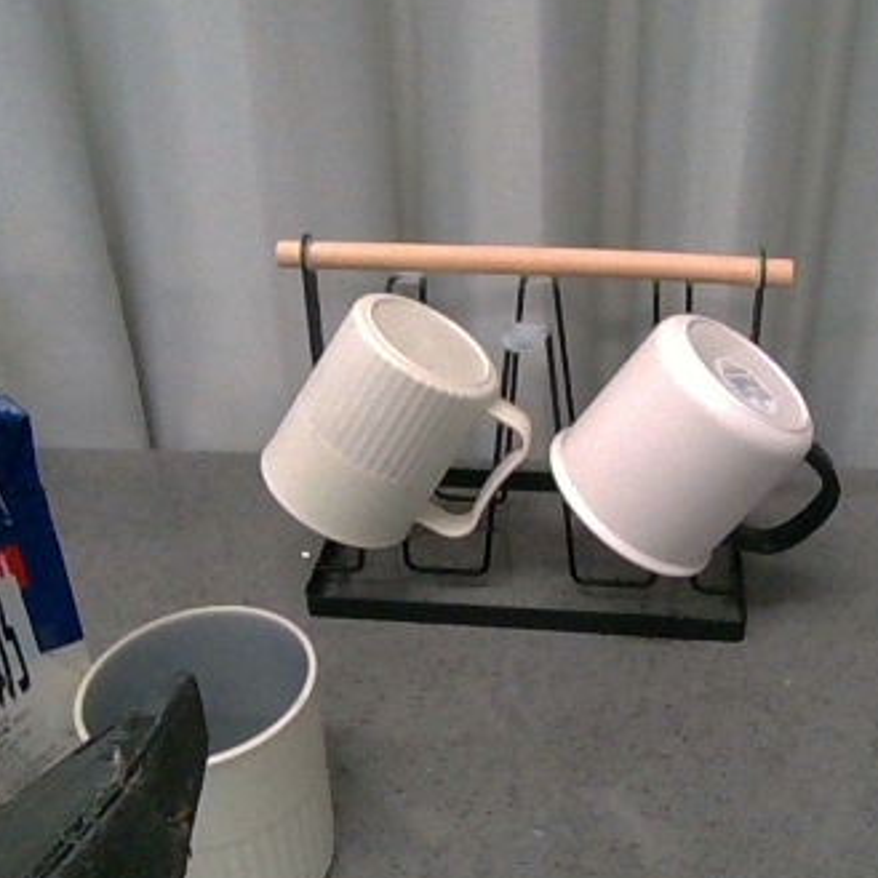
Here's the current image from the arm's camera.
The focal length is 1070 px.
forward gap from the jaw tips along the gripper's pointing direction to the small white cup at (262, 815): 17.9cm
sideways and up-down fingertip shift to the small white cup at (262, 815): left by 10.3cm and down by 21.9cm
